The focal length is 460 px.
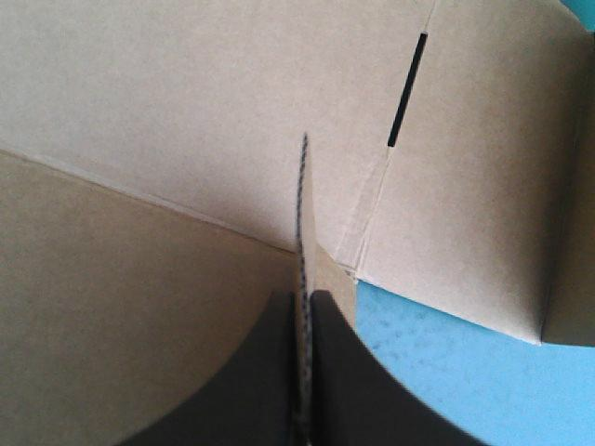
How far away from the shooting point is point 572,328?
23.0 cm

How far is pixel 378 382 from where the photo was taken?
0.078 metres

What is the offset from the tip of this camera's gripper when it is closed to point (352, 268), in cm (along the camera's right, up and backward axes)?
(2.4, 0.2, -8.3)

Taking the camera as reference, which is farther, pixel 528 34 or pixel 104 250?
pixel 528 34

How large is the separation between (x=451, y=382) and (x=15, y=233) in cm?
19.5

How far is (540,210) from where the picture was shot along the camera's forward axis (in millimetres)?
246

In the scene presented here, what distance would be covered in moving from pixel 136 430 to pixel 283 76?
0.492 ft

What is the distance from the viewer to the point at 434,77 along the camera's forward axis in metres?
0.226

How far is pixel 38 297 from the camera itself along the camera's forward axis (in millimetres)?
160

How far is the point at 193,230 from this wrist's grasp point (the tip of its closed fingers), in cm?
7.4

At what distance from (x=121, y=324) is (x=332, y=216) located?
0.095 meters

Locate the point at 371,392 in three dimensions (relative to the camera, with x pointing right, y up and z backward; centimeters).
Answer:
(1.2, -3.1, -7.4)

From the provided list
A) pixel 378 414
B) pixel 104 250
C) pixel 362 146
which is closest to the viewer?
pixel 378 414

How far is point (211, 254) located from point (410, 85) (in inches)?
4.84

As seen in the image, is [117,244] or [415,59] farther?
[415,59]

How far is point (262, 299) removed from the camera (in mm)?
188

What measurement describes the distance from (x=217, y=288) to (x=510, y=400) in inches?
6.33

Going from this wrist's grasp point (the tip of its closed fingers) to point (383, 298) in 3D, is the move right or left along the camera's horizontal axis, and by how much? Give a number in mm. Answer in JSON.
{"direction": "right", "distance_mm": 38}

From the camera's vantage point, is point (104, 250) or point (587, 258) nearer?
point (104, 250)

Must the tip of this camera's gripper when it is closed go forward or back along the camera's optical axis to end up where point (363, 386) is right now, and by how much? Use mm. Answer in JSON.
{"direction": "back", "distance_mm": 46}

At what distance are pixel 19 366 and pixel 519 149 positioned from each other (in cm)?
24.2

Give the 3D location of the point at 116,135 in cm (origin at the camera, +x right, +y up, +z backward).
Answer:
(-6.7, 2.5, -17.3)

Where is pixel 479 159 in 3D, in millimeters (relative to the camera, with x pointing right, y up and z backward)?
(92, 21, -233)

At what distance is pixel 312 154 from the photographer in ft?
0.659

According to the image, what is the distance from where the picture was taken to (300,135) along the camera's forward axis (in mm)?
200

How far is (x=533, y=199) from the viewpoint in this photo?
0.802 ft

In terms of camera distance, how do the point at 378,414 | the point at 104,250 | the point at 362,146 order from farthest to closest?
the point at 362,146
the point at 104,250
the point at 378,414
